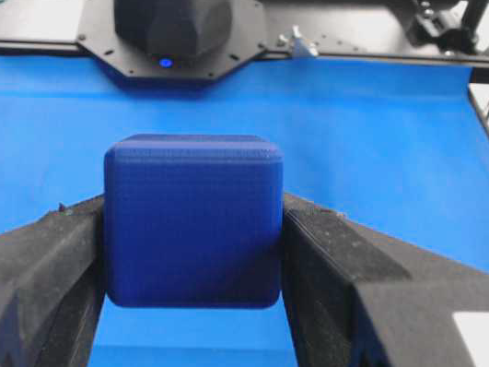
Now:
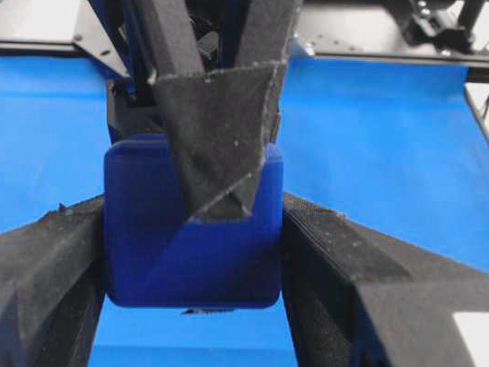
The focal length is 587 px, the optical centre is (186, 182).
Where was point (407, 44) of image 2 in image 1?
[411, 45]
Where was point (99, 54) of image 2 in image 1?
[103, 54]
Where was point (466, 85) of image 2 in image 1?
[470, 86]
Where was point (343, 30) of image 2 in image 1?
[347, 31]
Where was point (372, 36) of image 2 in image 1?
[375, 36]
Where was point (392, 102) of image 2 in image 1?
[396, 103]
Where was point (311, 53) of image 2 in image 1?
[315, 53]
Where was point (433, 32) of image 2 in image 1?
[436, 33]
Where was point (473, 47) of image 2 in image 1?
[477, 47]
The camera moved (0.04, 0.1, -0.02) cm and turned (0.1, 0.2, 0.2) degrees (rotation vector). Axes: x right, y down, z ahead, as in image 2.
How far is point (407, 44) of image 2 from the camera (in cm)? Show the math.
Same point in image 1: (411, 45)
Lens distortion: small
Corrected for the turn = (411, 45) rotated by (-0.1, -0.2, -0.2) degrees = (408, 45)
Parallax in x = 408 - 407 = 1 px, too small to triangulate
Depth by eye ≈ 67.2 cm
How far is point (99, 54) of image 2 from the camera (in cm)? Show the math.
Same point in image 1: (103, 54)
Lens distortion: small
Corrected for the turn = (103, 54) rotated by (-0.1, -0.2, -0.2) degrees = (100, 55)
Parallax in x = 100 - 99 = 1 px, too small to triangulate
Depth by eye ≈ 58.2 cm
